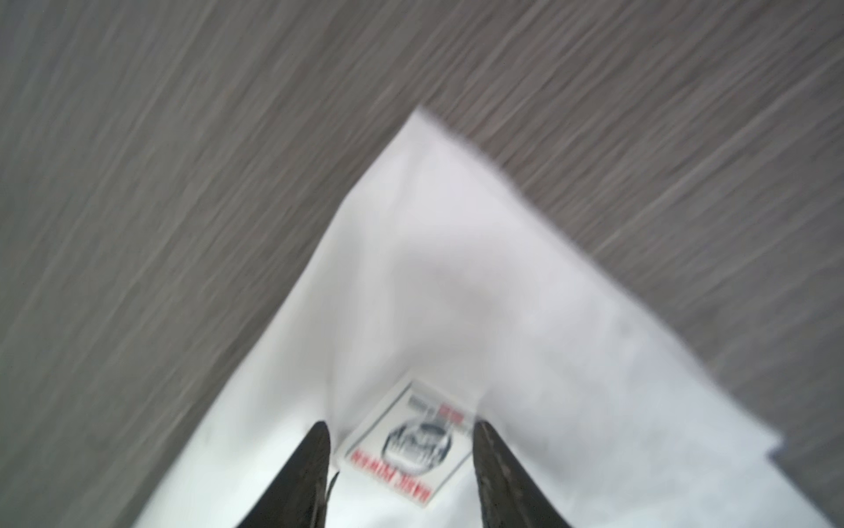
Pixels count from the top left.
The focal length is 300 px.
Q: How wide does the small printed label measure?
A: 1.4in
